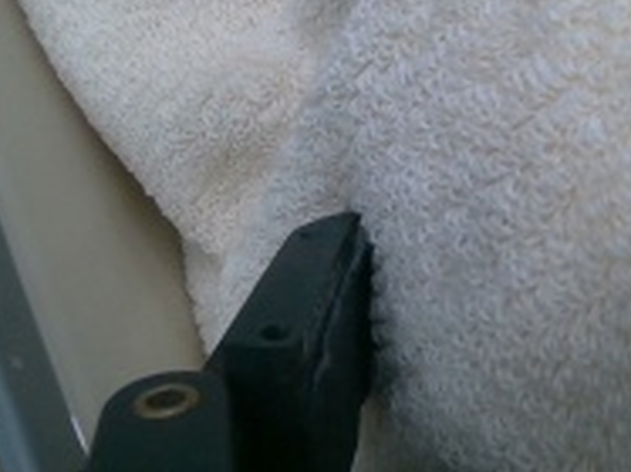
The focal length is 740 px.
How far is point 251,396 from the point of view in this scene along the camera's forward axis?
0.070 metres

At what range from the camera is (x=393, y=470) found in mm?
86

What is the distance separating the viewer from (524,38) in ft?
0.292

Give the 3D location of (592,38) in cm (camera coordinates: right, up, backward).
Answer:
(3.4, 2.4, -8.5)

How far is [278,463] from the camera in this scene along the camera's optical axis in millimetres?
72

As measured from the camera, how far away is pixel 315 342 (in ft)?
0.236

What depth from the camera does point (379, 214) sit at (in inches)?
3.43

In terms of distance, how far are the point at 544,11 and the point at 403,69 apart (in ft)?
0.063

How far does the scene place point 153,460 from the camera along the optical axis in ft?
0.199

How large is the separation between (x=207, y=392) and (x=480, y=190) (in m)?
0.036

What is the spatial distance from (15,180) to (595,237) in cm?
8.9

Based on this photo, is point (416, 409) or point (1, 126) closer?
point (416, 409)

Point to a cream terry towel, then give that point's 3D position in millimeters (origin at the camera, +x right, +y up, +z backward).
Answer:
[544, 129], at (28, 13, -87)

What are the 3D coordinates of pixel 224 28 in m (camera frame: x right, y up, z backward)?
(-0.015, 0.036, -0.130)

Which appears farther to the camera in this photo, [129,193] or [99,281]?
[129,193]

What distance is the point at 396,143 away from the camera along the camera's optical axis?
8.5cm

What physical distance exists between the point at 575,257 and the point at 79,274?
82 millimetres

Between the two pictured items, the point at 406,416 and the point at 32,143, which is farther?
the point at 32,143
